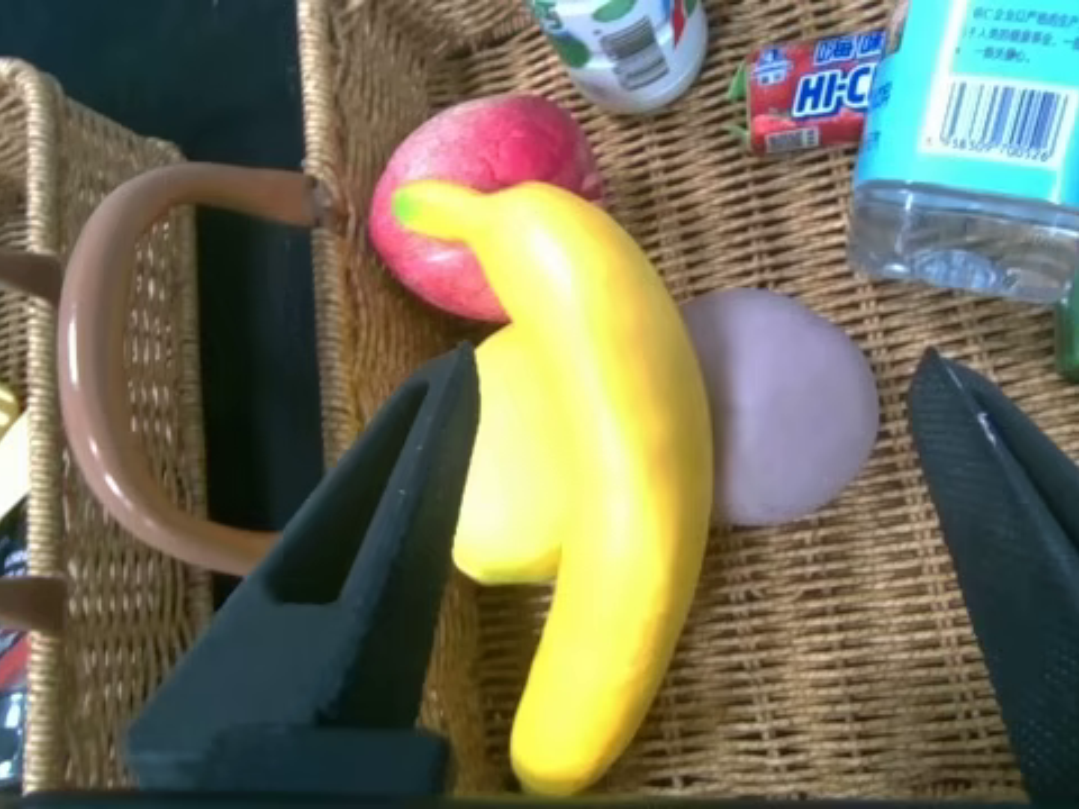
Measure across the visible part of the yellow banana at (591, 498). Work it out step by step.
Actual span ~ 14.3 cm
Edge pixels: (525, 184), (640, 725)
Apparent span = sqrt((640 - 525)**2 + (725 - 184)**2) = 553 px
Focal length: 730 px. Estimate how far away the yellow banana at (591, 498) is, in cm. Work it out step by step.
Depth = focal length * actual span / apparent span = 730 * 14.3 / 553 = 18.9 cm
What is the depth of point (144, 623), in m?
0.250
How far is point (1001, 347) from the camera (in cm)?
22.1
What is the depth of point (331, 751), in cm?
6.3
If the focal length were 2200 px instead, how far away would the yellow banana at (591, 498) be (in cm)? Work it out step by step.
Depth = focal length * actual span / apparent span = 2200 * 14.3 / 553 = 56.9 cm
